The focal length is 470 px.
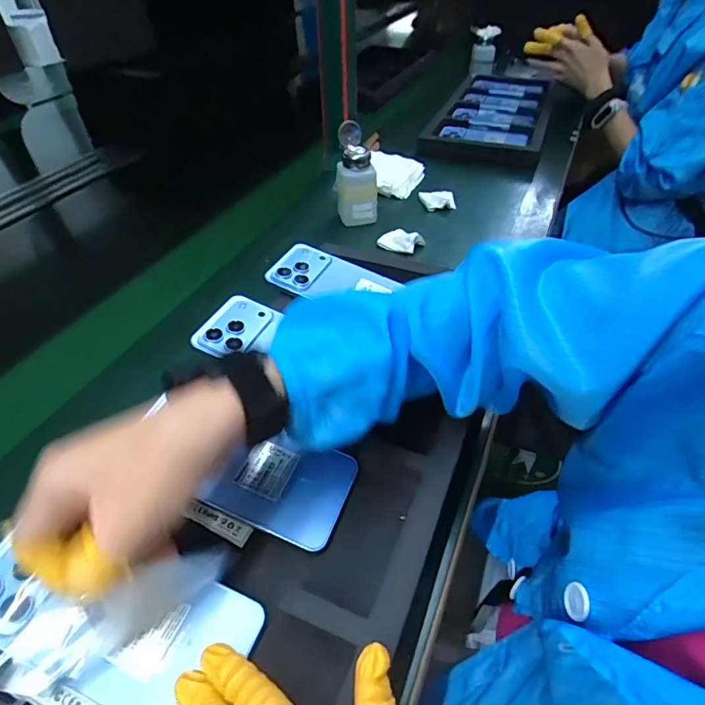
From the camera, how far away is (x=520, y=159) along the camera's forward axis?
783 mm

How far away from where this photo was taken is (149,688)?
25.0 centimetres

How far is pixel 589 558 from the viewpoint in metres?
0.264

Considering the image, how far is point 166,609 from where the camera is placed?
0.272 metres

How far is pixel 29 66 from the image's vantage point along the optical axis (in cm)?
185.3

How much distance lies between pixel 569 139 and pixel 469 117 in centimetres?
19.7

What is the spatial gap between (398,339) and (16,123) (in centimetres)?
123.5

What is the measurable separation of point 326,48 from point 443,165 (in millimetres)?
286

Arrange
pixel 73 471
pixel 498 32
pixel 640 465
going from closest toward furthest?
pixel 73 471
pixel 640 465
pixel 498 32

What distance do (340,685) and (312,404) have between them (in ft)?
0.486

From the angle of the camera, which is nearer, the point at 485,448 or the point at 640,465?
the point at 640,465

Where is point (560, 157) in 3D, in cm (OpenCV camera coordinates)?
(41.2, -38.6, 92.1)

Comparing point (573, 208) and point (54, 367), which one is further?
point (573, 208)

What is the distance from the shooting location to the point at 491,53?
1.086 meters

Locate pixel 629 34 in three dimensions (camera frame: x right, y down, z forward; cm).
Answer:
(54.0, -62.1, 90.9)

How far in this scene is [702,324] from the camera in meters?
0.225

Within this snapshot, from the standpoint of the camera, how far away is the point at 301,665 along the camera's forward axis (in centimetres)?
25.7

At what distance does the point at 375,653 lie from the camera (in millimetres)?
231

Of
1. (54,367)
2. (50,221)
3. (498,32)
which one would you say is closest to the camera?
(54,367)

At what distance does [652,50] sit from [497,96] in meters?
0.288

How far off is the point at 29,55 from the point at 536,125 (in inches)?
78.15

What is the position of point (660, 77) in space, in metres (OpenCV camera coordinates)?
(0.500, -0.447, 0.756)

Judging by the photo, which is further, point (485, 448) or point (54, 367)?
point (54, 367)
